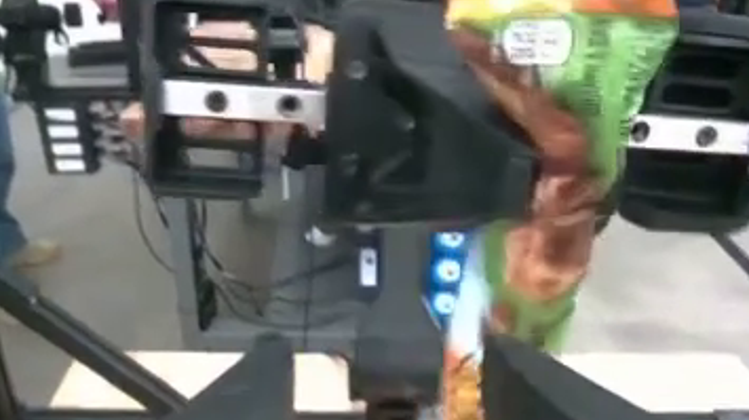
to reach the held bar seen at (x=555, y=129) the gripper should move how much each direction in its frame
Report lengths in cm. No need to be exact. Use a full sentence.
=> The TCP reaches the held bar seen at (x=555, y=129) after a tool-frame translation of 3cm to the right, 3cm up and 3cm forward.
